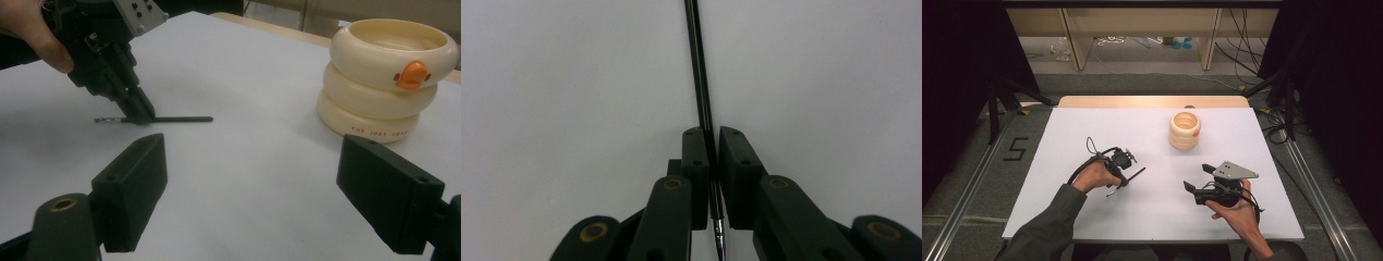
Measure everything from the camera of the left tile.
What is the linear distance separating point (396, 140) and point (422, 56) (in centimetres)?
8.6

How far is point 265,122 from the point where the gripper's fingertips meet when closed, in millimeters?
172

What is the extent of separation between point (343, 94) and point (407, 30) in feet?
0.316

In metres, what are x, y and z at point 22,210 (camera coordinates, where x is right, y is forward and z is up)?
(-0.179, 0.203, -0.069)

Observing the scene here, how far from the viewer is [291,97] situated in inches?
12.44

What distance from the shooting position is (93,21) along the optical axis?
20.4 cm

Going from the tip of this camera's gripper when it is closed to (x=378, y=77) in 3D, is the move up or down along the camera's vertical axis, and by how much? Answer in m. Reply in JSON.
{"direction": "up", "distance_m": 0.050}

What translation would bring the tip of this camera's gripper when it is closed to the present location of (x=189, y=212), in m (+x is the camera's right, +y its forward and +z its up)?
(-0.042, 0.085, -0.062)

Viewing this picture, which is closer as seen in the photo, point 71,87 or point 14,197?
point 14,197

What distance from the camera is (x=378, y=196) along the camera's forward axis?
0.259 feet

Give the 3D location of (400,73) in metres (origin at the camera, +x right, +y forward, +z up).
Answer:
(0.136, 0.187, 0.045)

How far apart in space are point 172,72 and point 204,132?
0.153 metres

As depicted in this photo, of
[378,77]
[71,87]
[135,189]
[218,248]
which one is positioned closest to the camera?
[135,189]

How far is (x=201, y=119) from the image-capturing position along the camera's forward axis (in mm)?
284

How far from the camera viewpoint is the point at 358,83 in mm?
216

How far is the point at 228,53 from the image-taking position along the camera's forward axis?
417 mm

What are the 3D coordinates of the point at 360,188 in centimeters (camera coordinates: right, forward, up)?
(4.9, 8.8, -2.2)

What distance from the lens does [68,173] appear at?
0.231 metres

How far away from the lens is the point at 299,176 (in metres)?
0.221

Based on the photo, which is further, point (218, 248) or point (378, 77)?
point (378, 77)

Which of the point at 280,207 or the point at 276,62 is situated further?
the point at 276,62

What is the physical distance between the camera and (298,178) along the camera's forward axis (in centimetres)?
22.0

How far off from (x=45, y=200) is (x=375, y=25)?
36.3 cm

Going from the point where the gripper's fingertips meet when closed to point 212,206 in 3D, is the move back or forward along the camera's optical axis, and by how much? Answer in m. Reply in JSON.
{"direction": "forward", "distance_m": 0.089}

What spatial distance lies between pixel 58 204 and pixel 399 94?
0.244m

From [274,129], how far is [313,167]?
0.063m

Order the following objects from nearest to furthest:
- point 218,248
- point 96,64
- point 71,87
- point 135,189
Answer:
point 135,189, point 218,248, point 96,64, point 71,87
